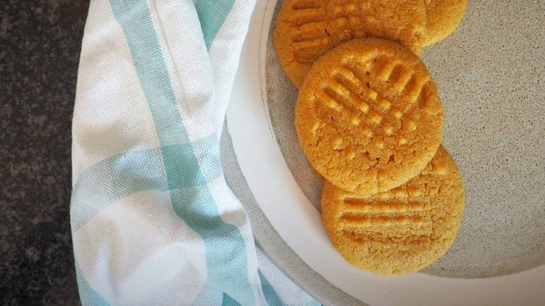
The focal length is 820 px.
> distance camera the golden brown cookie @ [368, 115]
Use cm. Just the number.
34.4
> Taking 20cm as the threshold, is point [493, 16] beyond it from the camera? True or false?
True
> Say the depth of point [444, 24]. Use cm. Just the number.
35.2
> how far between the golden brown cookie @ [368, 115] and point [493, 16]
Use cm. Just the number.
7.4
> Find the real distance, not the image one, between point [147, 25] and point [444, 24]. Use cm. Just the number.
12.6
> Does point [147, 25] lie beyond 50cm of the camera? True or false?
False
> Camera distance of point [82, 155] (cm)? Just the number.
33.8
